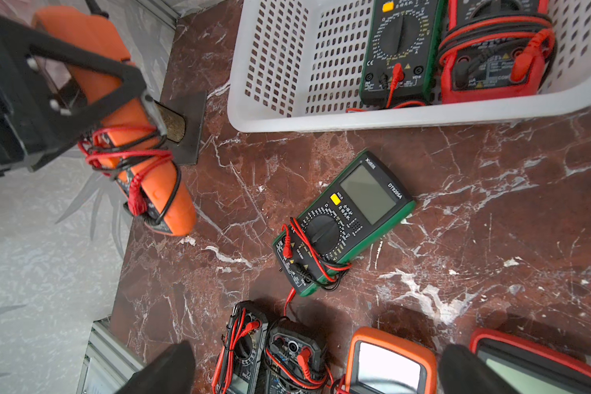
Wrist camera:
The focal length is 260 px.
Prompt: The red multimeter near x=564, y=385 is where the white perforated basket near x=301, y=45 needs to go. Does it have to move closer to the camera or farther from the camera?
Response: Closer.

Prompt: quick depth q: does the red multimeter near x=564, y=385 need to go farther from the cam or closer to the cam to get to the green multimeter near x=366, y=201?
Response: Farther.

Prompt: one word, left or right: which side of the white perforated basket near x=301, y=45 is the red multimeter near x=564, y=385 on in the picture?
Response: Right.

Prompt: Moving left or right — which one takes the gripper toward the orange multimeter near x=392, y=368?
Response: Right.

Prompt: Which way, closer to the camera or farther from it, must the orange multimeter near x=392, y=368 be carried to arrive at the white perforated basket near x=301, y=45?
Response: Farther.

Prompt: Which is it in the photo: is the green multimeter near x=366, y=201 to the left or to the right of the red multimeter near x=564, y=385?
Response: Left.

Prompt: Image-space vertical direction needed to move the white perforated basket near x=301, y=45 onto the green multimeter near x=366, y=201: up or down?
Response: Down.

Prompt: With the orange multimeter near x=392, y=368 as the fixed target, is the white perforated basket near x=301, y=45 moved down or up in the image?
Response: Down.

